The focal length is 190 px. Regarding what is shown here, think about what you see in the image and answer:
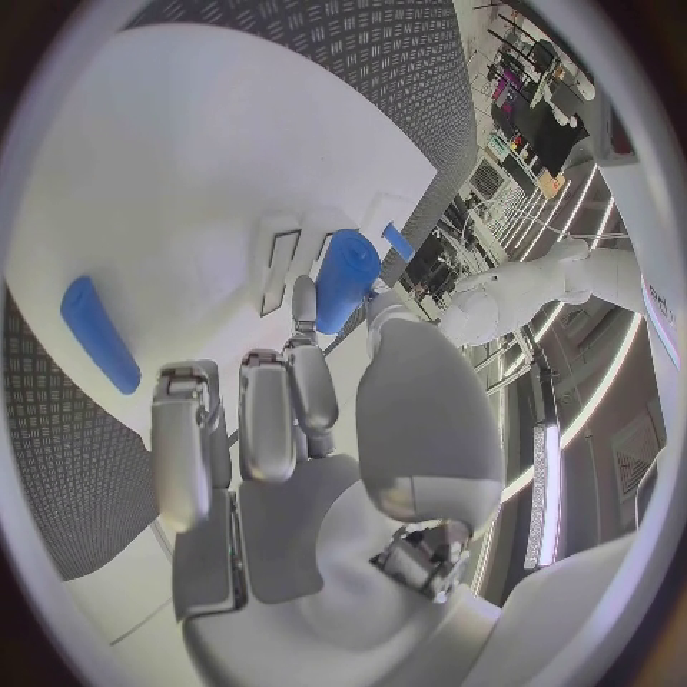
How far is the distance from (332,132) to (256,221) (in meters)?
0.056

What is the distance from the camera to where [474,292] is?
31.2cm

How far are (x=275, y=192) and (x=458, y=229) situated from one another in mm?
832

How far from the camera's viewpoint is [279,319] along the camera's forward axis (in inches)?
7.10

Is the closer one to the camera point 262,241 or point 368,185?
point 262,241

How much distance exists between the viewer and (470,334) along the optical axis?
0.317 m

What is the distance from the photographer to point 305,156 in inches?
3.16

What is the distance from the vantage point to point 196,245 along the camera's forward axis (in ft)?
0.224

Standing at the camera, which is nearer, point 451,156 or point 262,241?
point 262,241

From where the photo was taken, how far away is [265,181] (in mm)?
74

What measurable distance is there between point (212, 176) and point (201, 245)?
26mm

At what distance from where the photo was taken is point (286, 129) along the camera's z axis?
63mm

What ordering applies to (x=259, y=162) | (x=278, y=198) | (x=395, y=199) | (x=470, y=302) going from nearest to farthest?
1. (x=259, y=162)
2. (x=278, y=198)
3. (x=395, y=199)
4. (x=470, y=302)

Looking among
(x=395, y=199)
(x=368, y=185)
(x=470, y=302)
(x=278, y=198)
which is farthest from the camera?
(x=470, y=302)

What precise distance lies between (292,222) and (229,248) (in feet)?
0.118

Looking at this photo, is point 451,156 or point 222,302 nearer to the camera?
point 222,302

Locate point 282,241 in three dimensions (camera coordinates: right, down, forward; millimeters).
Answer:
(-29, -43, 94)

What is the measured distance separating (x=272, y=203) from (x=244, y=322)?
77 millimetres

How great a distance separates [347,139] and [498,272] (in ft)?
1.308

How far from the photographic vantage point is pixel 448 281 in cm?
171.7

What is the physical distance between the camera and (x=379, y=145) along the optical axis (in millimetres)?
111

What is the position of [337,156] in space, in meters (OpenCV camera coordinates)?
(0.000, -0.089, 0.094)

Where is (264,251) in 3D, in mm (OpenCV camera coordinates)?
(-40, -40, 96)
